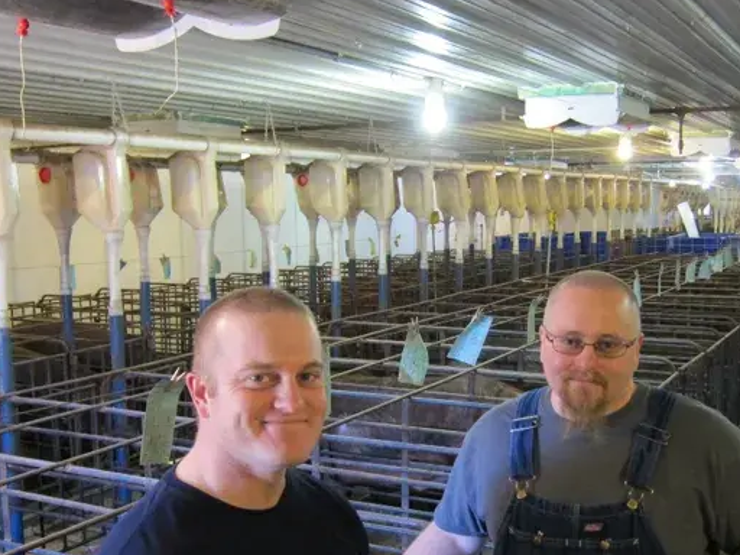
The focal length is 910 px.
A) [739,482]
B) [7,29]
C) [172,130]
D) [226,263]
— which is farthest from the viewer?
[226,263]

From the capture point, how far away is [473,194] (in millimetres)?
15901

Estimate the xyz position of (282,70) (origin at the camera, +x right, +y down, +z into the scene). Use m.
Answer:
(-0.80, -1.91, 8.64)

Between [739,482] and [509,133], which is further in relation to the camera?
[509,133]

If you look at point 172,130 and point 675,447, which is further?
point 172,130

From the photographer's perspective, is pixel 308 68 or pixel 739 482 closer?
pixel 739 482

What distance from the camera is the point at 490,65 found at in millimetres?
8221

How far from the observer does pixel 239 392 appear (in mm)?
1900

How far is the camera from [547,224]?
2046 centimetres

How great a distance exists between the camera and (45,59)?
7.80 metres

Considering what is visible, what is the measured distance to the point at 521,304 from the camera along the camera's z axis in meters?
11.2

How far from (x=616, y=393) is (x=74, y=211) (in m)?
8.36

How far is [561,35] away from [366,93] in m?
3.75

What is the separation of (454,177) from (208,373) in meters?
13.2

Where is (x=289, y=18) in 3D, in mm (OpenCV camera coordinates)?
(-520, -1704, 6167)

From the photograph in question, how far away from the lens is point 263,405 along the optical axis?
1.89 m

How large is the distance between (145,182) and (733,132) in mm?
10022

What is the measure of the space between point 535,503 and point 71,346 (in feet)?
27.1

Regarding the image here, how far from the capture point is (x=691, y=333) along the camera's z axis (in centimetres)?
871

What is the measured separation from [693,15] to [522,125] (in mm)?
7597

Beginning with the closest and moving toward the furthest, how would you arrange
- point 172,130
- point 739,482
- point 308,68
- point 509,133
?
point 739,482 → point 308,68 → point 172,130 → point 509,133

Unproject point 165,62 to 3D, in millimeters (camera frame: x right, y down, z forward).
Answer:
(-1750, -1841, 8124)

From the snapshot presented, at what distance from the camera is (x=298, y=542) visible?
1.92 metres
